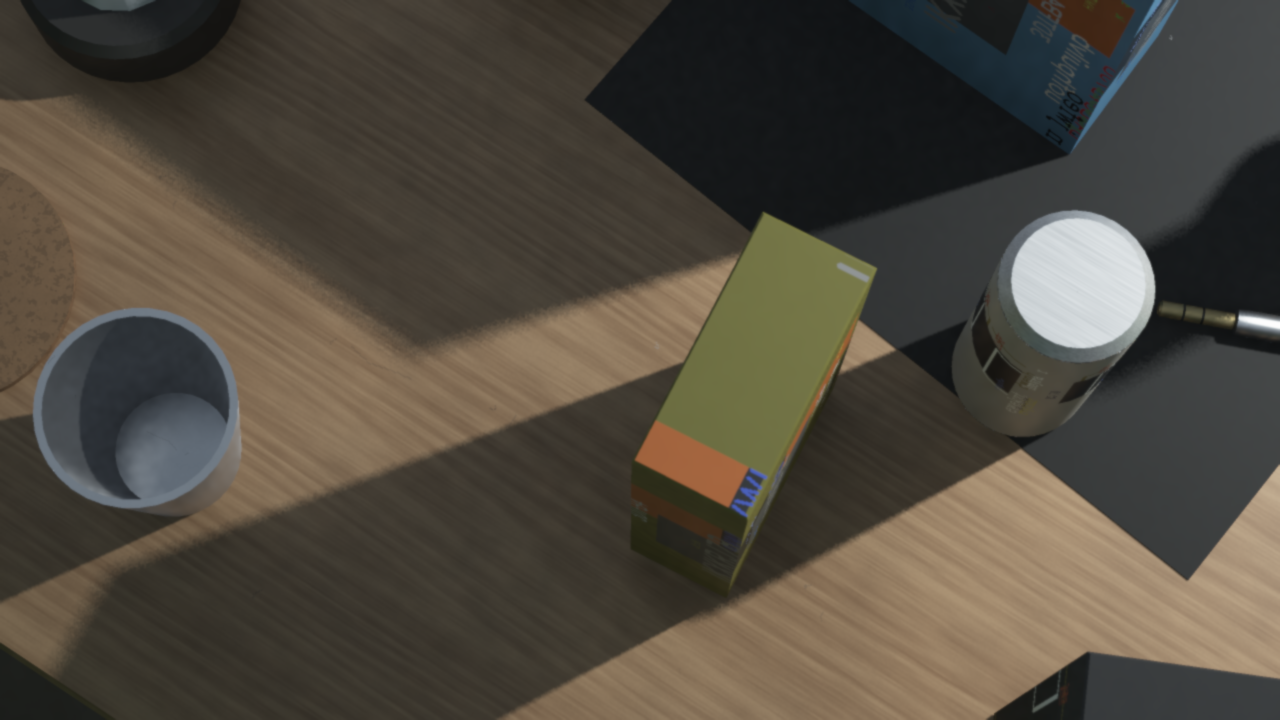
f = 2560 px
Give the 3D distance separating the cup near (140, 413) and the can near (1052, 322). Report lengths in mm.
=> 354
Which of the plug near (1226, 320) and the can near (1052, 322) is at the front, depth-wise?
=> can
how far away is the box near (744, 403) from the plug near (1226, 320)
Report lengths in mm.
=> 267
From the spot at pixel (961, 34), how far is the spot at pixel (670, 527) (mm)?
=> 234
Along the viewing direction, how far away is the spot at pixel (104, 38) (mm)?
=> 982
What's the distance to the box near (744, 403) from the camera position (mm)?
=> 804
